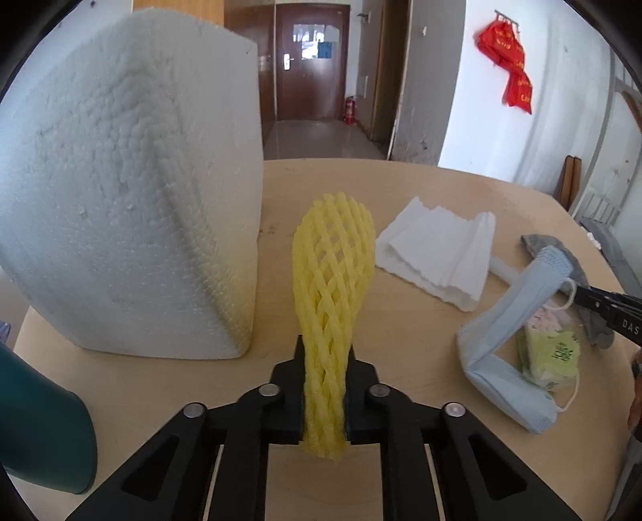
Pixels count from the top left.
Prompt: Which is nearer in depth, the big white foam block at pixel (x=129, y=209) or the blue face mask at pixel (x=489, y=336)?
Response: the big white foam block

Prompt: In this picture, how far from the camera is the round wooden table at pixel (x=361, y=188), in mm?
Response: 271 millimeters

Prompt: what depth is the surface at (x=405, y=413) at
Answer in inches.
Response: 2.6 inches

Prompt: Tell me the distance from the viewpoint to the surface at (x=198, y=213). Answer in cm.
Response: 7.0 centimeters

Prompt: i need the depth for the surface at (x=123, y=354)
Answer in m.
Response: 0.127 meters

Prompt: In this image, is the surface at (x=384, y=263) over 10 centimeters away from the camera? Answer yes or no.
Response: yes

